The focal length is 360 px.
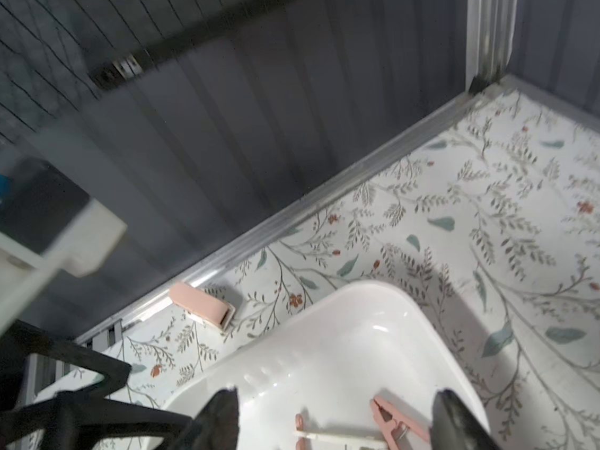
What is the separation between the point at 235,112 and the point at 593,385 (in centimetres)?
41.4

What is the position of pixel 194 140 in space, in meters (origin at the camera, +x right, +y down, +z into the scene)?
(-0.117, -0.090, 0.417)

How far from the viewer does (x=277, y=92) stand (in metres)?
0.42

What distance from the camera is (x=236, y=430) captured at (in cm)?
8.8

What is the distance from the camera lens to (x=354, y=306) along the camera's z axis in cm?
31.5

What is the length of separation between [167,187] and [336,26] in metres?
0.27

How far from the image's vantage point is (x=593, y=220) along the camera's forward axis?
1.062ft

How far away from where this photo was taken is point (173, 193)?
44.8cm

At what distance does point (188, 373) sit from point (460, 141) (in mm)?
407

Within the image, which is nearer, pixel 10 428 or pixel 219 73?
pixel 10 428

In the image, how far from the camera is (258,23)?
1.197 ft

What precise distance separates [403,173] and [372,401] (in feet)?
0.84

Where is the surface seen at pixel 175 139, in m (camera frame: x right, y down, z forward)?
(-0.135, -0.089, 0.409)

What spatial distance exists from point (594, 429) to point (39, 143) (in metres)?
0.52

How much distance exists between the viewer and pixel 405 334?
30.0 cm

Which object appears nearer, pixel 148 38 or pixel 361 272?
pixel 148 38

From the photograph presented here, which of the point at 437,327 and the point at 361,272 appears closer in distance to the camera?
the point at 437,327

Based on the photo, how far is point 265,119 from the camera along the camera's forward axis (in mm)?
433

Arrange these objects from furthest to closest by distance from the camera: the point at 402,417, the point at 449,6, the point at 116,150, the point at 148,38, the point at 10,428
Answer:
the point at 449,6, the point at 116,150, the point at 402,417, the point at 148,38, the point at 10,428

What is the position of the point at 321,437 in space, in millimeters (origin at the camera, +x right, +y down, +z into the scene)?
(20, 165, 305)

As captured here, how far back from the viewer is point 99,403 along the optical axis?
171 millimetres

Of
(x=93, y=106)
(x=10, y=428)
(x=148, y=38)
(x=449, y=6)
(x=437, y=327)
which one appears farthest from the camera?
(x=449, y=6)

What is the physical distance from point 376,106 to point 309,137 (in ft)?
0.34
